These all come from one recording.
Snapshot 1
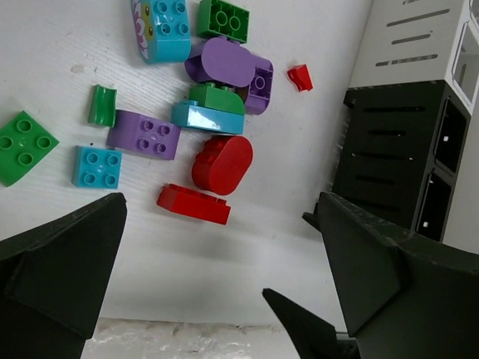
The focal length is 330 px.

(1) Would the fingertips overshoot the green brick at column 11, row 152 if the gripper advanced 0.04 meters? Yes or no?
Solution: no
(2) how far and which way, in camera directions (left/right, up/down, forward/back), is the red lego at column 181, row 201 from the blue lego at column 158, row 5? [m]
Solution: right by 0.011, down by 0.153, forward by 0.043
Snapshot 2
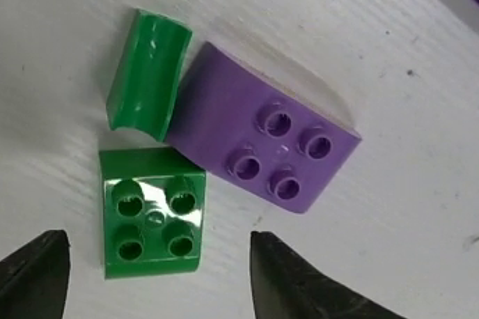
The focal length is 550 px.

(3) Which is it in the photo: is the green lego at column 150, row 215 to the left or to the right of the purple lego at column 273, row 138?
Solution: left
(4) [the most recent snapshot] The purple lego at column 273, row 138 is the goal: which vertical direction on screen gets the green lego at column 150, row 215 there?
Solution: up
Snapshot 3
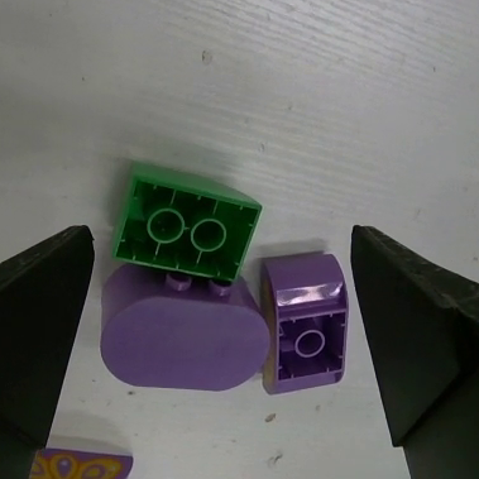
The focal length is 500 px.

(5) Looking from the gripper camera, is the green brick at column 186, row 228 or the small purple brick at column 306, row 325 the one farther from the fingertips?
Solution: small purple brick
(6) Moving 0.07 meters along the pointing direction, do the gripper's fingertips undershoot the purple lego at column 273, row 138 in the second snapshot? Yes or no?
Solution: no
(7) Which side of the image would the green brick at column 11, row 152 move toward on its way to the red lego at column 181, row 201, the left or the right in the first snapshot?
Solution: right
